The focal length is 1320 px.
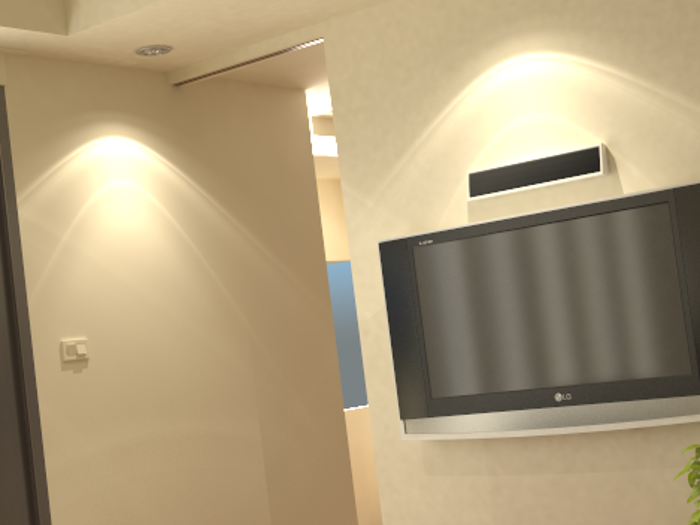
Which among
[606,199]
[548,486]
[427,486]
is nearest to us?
[606,199]

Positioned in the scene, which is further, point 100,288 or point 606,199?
point 100,288

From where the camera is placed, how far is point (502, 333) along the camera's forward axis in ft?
15.3

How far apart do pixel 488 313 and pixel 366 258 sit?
0.68 m

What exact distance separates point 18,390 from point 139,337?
0.63 meters

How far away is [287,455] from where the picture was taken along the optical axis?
6123mm

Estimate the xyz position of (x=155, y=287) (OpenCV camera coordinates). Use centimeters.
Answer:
(-82, 10, 563)

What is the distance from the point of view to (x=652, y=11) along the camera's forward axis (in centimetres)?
440

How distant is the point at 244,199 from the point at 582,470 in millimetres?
2256

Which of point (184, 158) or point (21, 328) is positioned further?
point (184, 158)

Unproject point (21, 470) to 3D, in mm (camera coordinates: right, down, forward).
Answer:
(-1232, 782, 5011)

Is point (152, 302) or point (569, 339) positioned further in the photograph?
point (152, 302)

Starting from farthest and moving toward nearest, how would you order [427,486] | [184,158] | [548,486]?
1. [184,158]
2. [427,486]
3. [548,486]

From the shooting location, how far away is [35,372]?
5.09 meters

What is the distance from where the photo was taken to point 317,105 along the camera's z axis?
7.02m

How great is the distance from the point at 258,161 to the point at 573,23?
2086 mm

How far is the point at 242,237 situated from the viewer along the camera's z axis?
609 cm

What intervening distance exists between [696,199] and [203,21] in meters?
2.01

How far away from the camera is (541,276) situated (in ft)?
15.0

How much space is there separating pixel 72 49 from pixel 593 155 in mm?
2129

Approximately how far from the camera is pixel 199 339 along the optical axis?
19.0ft

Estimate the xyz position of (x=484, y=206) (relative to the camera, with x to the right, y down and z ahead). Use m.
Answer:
(0.49, -0.21, 4.84)

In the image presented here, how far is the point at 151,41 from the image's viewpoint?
17.3 ft
